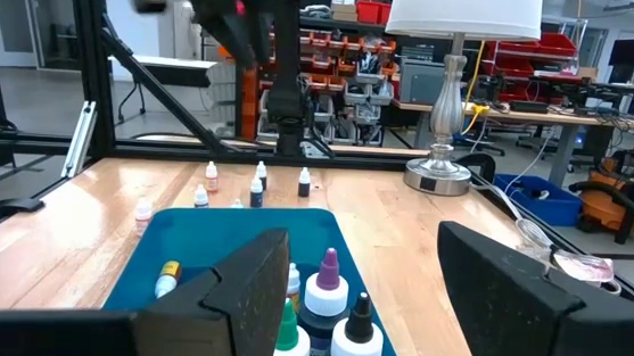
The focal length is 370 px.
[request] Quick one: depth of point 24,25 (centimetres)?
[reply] It's about 444.8cm away.
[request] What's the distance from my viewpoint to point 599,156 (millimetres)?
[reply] I'd say 2916mm.
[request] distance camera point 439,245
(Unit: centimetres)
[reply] Around 10.4cm.
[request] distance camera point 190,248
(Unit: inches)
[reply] 15.8in, roughly.
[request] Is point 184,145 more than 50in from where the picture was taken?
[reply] No
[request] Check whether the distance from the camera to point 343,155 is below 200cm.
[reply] Yes
